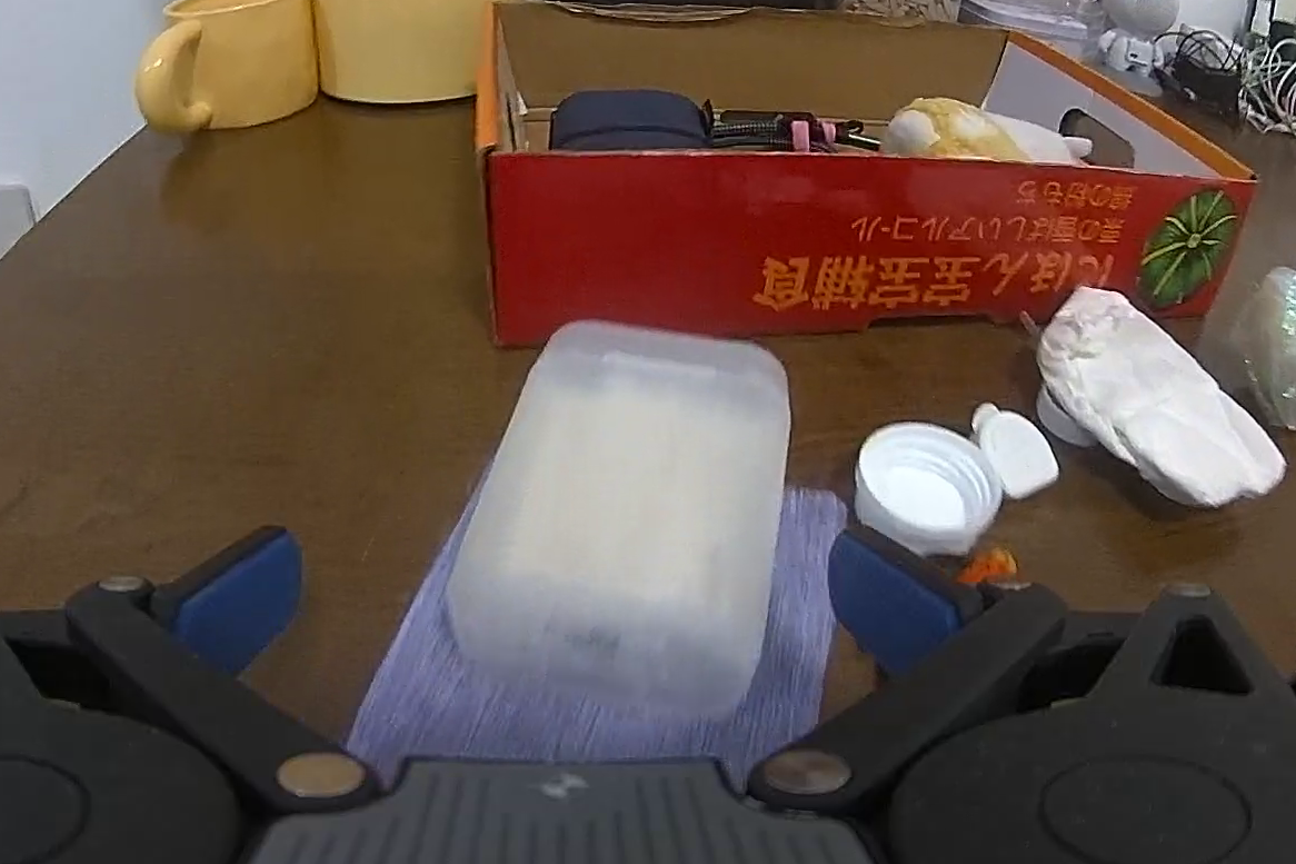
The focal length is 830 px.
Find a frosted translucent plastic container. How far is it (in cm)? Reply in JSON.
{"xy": [617, 550], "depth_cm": 15.8}
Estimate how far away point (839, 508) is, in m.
0.214
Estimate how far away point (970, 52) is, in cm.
45.4
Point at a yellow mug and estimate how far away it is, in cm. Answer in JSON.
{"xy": [235, 59], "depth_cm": 44.8}
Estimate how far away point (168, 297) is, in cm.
31.0
